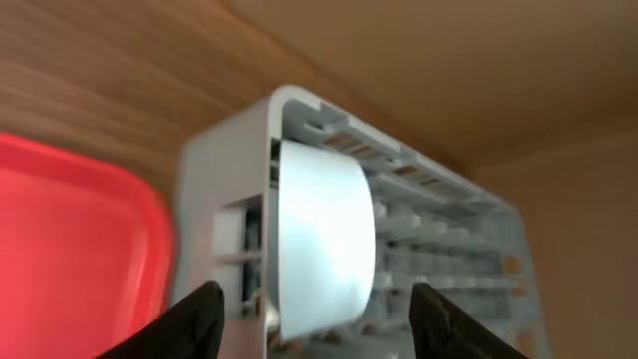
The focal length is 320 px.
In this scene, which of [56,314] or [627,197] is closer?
[56,314]

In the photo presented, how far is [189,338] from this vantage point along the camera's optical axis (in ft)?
0.23

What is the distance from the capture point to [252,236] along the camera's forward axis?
6.59 inches

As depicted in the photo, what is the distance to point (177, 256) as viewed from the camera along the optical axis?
0.683 feet

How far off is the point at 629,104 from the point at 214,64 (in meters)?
0.60

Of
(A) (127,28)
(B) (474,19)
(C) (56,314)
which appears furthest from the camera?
(B) (474,19)

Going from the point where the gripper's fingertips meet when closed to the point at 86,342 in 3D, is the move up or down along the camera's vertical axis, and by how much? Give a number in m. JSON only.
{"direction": "down", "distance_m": 0.055}

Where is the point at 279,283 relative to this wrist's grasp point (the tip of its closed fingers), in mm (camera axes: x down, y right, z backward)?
(15, -17, -60)

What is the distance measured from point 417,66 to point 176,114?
29.7 cm

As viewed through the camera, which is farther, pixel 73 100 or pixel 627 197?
pixel 627 197

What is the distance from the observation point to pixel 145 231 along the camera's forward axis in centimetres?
20.7

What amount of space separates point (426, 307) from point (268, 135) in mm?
123

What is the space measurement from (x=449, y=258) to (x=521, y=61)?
0.28 m

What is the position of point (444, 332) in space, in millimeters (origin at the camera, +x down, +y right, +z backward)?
(34, 28, -71)

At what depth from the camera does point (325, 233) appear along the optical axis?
6.28 inches

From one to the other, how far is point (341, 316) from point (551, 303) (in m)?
0.56

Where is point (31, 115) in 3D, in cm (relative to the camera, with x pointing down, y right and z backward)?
(-3.7, -16.4, -18.5)

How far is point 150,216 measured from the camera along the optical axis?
208 mm

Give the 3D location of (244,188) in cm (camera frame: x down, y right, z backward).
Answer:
(0.6, -3.9, -17.9)

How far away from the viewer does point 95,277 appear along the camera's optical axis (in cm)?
18.5

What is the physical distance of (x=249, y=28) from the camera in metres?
0.33

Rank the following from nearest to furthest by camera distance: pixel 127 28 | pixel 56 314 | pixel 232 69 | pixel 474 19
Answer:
pixel 56 314, pixel 127 28, pixel 232 69, pixel 474 19

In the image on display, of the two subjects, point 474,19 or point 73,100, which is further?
point 474,19

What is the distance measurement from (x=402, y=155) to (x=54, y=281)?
0.850ft

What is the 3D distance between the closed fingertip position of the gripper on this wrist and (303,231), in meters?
0.06

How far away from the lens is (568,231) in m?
0.56

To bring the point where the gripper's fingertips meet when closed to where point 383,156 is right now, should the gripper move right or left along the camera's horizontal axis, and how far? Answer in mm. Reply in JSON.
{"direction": "right", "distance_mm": 60}
